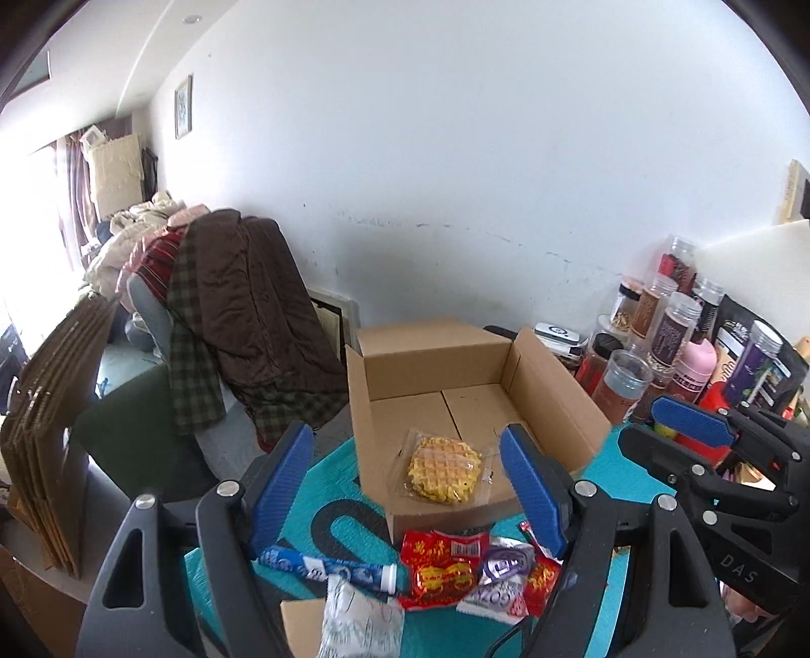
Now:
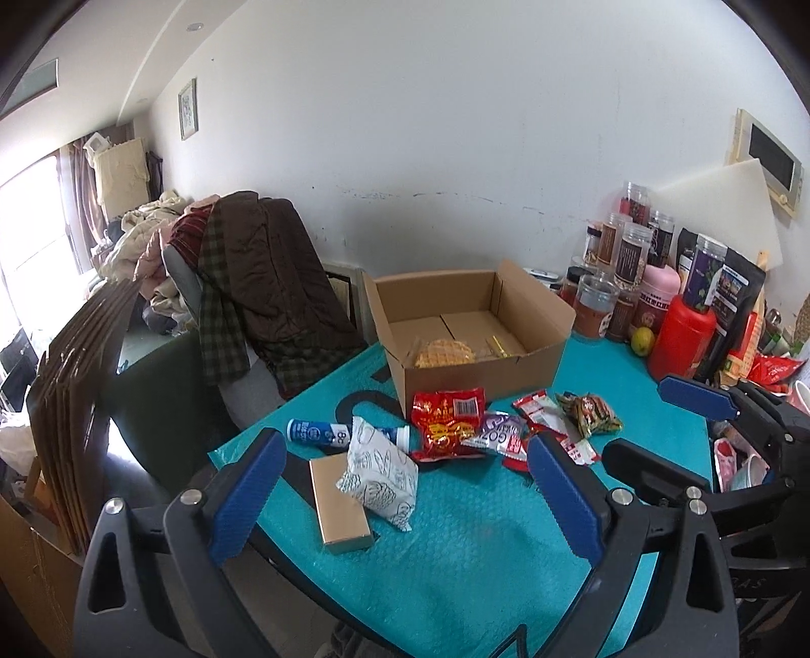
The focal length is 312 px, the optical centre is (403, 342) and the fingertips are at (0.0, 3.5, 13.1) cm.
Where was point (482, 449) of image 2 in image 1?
[482, 614]
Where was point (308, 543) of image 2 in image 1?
out of view
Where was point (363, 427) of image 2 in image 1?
[341, 589]
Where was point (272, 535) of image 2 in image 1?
out of view
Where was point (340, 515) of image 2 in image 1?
out of view
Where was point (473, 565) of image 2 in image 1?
out of view
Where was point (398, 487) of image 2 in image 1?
[381, 651]
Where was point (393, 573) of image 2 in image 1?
out of view
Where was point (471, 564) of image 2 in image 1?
out of view
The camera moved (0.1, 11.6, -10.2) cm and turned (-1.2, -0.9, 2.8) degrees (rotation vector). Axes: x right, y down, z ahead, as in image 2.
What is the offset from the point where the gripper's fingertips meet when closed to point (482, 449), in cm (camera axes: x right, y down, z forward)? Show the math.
Same point in image 1: (482, 614)
Lens distortion: too large to triangulate
Estimated depth ≈ 29.5 cm
Right of the camera ≈ 8.0 cm
Down from the camera ≈ 10.8 cm
From the fingertips = (right, down, depth) - fingertips = (8.0, 10.8, 29.5) - (0.0, 3.5, 13.1) = (8.0, 7.3, 16.4) cm
Between the fingers? no
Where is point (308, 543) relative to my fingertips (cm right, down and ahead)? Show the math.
Same point in image 1: out of view, so can't triangulate
Estimated depth ≈ 25.3 cm
Right of the camera ≈ -9.5 cm
Down from the camera ≈ 20.1 cm
From the fingertips = (right, down, depth) - fingertips = (-9.5, 20.1, 25.3) - (0.0, 3.5, 13.1) = (-9.5, 16.6, 12.2) cm
Between the fingers? no
